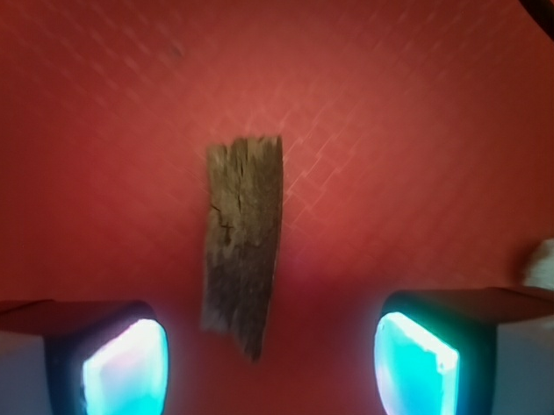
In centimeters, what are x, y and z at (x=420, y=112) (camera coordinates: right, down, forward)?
(5.2, -3.4, 10.5)

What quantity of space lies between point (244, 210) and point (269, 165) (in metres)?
0.015

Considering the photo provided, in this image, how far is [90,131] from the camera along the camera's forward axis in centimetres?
9.5

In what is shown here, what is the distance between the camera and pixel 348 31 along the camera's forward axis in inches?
4.05

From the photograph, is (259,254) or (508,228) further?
(508,228)

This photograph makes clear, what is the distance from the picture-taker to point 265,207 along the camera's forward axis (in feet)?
0.280

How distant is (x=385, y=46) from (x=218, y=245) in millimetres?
92

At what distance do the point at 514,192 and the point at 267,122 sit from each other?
0.099 metres

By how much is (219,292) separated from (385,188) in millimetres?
67

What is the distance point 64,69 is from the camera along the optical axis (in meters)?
0.094

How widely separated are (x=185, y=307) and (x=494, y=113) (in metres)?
0.136

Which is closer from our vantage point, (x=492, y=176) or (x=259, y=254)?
(x=259, y=254)

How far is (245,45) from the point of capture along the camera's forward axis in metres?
0.100

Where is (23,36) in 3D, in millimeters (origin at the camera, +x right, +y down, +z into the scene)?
(-94, -64, 92)

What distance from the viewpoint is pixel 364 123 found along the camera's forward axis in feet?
0.339

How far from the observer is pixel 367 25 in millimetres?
104

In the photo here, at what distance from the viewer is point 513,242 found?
0.358 feet

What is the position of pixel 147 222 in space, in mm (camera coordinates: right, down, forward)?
(-44, 5, 96)

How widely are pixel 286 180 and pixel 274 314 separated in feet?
0.154

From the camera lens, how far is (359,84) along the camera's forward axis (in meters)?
0.103
